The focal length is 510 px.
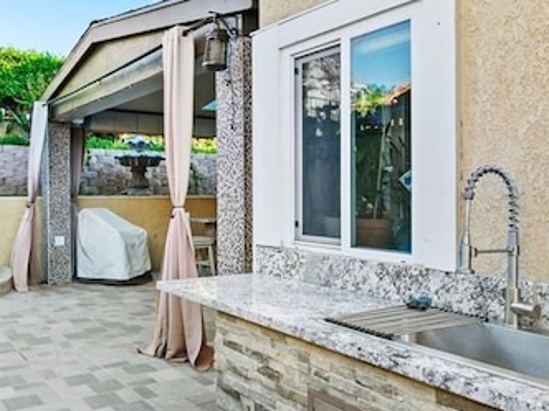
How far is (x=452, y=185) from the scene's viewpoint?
2364 mm

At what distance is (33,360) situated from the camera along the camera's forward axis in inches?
181

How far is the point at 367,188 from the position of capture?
288cm

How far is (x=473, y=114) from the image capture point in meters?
2.30

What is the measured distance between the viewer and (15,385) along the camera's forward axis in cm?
400

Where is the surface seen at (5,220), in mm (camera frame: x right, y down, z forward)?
(-4852, 273, 8586)

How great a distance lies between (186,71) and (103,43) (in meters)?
2.48

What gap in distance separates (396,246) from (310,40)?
52.7 inches

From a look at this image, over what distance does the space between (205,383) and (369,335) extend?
8.75 feet

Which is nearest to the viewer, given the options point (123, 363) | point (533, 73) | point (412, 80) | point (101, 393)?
point (533, 73)

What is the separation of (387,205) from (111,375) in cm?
293

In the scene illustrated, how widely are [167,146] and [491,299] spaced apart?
3.44 meters

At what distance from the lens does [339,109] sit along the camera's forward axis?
303cm

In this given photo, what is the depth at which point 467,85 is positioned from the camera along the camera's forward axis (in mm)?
2318

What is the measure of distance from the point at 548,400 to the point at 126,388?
3393mm

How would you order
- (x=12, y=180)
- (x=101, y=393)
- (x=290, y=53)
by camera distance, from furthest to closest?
(x=12, y=180) → (x=101, y=393) → (x=290, y=53)

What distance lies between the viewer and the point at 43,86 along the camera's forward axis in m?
12.2

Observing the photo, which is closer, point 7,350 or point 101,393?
point 101,393

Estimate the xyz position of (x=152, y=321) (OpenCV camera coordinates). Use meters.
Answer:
(-1.54, 1.44, 6.27)

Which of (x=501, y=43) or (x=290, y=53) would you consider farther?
(x=290, y=53)

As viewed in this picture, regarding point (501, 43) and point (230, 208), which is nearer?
point (501, 43)

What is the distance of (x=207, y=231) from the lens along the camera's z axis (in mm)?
9744

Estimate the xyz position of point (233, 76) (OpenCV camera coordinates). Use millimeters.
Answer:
(-355, -1091, 4226)
